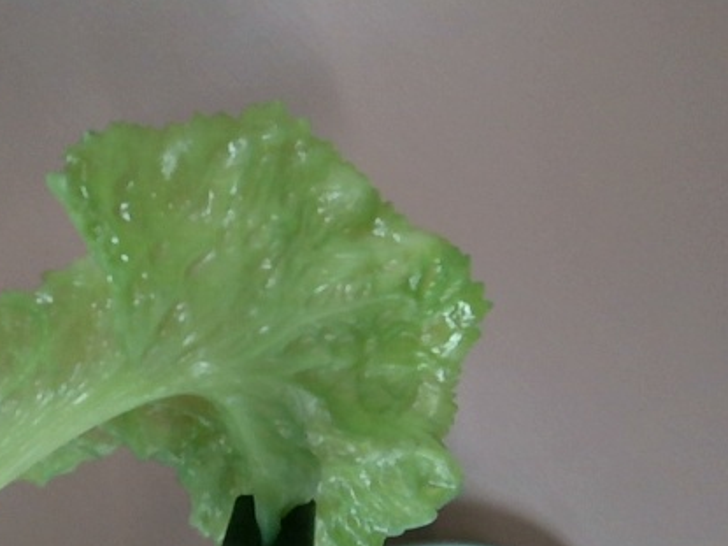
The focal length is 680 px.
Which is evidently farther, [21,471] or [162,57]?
[162,57]

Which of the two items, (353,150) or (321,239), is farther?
(353,150)

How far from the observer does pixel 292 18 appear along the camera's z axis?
29.8cm

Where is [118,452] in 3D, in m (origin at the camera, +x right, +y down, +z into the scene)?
(-0.120, 0.087, 0.319)

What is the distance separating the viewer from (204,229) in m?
0.141

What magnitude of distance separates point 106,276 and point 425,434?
79 mm

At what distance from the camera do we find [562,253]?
0.321 metres

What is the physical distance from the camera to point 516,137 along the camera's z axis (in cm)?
31.2

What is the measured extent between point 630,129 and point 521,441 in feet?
0.501

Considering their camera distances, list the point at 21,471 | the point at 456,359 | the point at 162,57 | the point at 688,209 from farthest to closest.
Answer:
the point at 688,209, the point at 162,57, the point at 456,359, the point at 21,471

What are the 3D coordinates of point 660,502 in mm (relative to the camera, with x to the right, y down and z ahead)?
(147, 114, 341)

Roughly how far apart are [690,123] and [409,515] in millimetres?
241

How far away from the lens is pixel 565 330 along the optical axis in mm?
326

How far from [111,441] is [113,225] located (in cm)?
5.2

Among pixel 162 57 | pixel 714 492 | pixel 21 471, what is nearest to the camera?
pixel 21 471

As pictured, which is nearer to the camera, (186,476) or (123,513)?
(186,476)

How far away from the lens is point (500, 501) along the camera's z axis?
1.101 ft

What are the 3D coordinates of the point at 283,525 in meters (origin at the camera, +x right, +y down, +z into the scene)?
(-0.018, 0.055, 0.144)

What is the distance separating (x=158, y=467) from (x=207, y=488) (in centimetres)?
18.4

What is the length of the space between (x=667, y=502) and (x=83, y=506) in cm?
29.0

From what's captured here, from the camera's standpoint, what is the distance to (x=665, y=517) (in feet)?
1.124

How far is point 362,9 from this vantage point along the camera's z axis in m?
0.300

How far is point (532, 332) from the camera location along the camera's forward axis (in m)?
0.325
